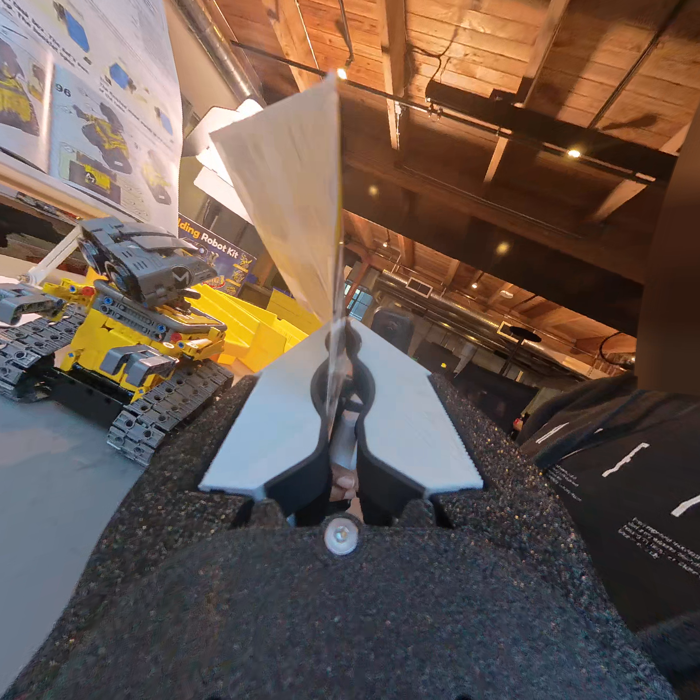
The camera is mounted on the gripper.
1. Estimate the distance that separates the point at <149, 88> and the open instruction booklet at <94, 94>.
0.122 metres
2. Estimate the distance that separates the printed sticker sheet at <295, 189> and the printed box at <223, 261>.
0.815 metres
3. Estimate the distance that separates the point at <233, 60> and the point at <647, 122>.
3.850 metres
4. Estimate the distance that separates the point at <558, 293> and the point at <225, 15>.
5.101 metres
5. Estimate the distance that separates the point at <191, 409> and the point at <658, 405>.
0.357 metres
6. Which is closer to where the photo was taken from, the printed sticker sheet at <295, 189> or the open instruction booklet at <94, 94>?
The printed sticker sheet
